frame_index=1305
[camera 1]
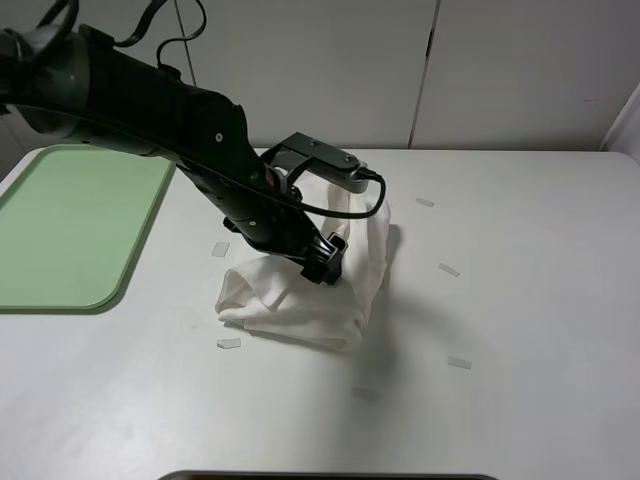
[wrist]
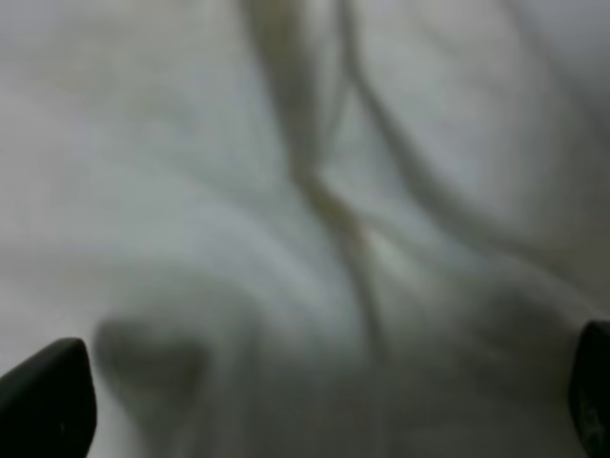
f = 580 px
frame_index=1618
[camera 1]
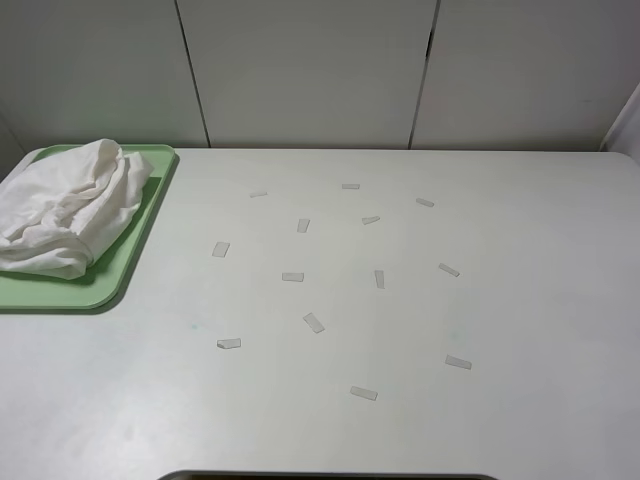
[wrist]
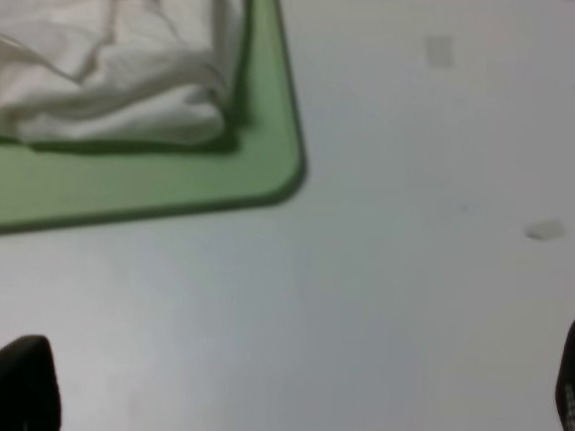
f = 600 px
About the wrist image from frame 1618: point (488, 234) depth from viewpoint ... 433 mm
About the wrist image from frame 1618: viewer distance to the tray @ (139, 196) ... 429 mm
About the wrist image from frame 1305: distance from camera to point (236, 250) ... 123 mm
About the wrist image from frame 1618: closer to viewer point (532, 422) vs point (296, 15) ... point (532, 422)
